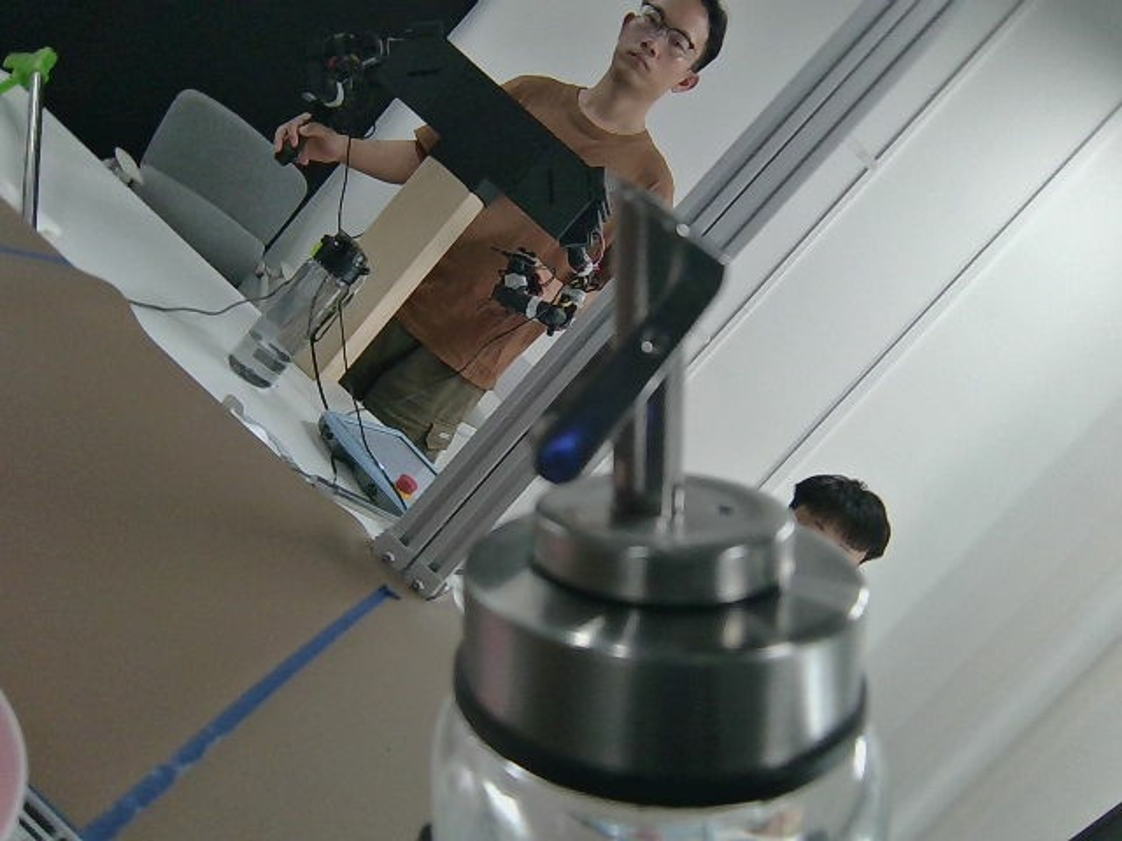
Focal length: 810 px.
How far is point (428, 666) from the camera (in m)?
0.585
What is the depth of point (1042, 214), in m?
2.420
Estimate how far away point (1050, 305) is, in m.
2.434
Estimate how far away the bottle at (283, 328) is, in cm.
110.0
